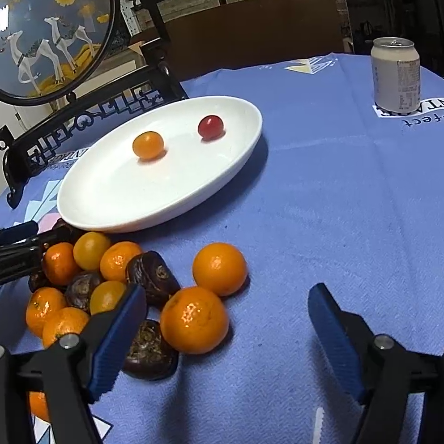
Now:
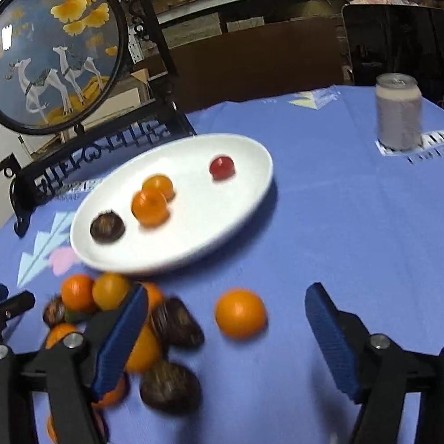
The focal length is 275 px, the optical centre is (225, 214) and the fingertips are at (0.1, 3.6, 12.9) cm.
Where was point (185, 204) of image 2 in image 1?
[172, 162]
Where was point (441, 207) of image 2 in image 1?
[440, 169]
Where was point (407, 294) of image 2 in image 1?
[402, 257]
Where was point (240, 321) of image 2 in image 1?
[218, 275]
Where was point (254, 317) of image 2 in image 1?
[234, 271]
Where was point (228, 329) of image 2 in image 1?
[206, 284]
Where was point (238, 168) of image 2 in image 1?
[227, 127]
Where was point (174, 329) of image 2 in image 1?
[152, 286]
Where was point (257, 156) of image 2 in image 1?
[247, 115]
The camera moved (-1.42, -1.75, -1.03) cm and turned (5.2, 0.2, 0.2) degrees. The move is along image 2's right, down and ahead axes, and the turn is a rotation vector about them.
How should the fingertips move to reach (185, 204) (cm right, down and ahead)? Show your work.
Match in image 1: (172, 162)
Lens distortion: too large to triangulate
Estimated depth ≈ 32.6 cm
Right of the camera ≈ -4.9 cm
Down from the camera ≈ -1.2 cm
From the fingertips = (right, down, depth) - fingertips = (-4.9, -1.2, 32.6) - (0.1, 3.6, 12.9) = (-5.0, -4.8, 19.7) cm
Would the fingertips close on that exact spot? no
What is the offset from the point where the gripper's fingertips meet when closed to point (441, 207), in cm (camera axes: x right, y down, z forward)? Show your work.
Match in image 1: (440, 169)
Lens distortion: too large to triangulate
Estimated depth ≈ 20.9 cm
Right of the camera ≈ 21.3 cm
Down from the camera ≈ -0.7 cm
From the fingertips = (right, down, depth) - fingertips = (21.3, -0.7, 20.9) - (0.1, 3.6, 12.9) = (21.2, -4.3, 8.0) cm
Would the fingertips close on that exact spot? no
